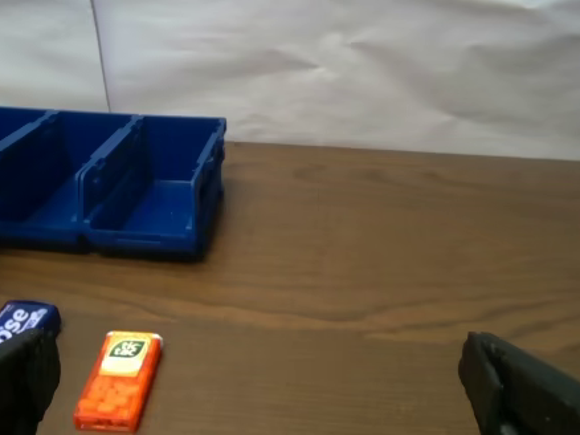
Operator: If this photo were cut into a left photo and a right photo, which one, left or right, would the orange box seen at 109,410 mostly be missing from?
Robot: right
Operator: In the picture, is moving to the blue box seen at 82,181 from the centre a move away from or towards the right edge?
Robot: away from
